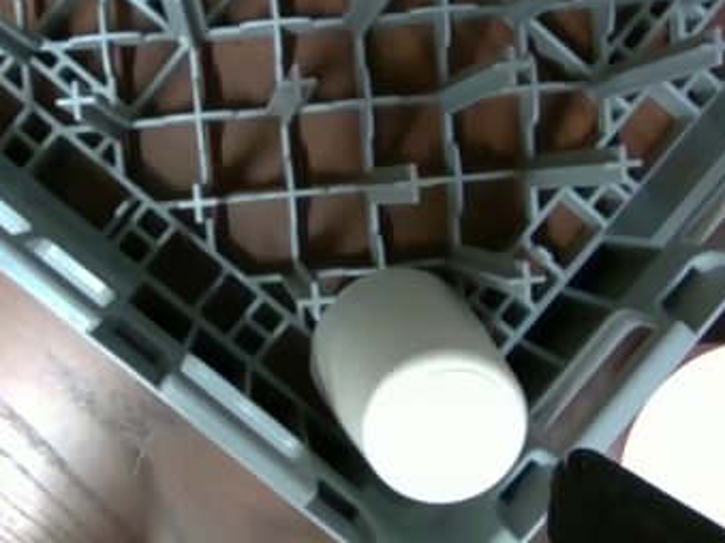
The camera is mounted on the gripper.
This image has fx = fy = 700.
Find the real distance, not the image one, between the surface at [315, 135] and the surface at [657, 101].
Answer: 6.4 inches.
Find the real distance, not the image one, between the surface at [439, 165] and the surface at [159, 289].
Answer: 5.6 inches.
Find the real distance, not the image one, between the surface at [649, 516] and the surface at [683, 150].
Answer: 11.5 inches.
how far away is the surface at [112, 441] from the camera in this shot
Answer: 12.8 inches.
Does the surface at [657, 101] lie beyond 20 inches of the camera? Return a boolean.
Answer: False
